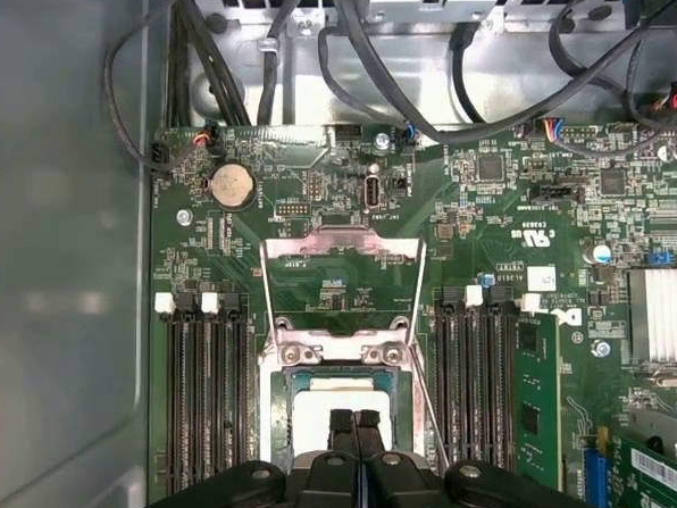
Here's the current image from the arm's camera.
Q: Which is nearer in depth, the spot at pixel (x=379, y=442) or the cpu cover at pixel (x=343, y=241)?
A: I'd say the spot at pixel (x=379, y=442).
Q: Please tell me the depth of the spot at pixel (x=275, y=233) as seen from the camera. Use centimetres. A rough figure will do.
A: Its depth is about 21 cm.
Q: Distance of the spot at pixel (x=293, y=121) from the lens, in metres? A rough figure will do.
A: Estimated at 0.23 m.
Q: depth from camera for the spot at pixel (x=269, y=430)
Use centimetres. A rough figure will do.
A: Roughly 21 cm from the viewpoint.
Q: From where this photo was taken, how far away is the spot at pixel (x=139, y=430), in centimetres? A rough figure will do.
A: Roughly 20 cm.
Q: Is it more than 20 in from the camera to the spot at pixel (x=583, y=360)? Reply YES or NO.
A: NO.
